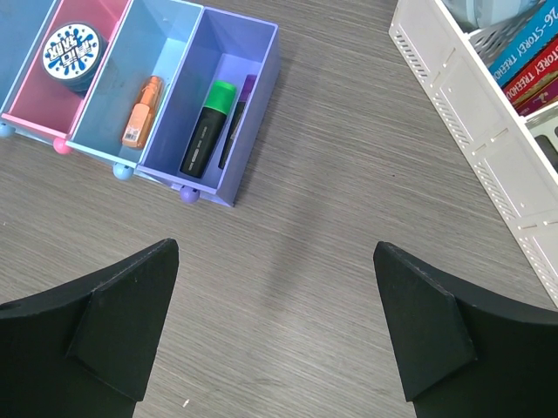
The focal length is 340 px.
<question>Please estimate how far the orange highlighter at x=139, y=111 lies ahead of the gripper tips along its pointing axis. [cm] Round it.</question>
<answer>23 cm</answer>
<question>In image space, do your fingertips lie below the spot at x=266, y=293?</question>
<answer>No</answer>
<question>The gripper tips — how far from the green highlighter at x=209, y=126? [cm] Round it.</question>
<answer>24 cm</answer>
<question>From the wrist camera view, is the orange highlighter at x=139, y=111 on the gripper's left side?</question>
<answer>Yes</answer>
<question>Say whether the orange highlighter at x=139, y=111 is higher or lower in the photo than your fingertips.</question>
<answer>Higher</answer>
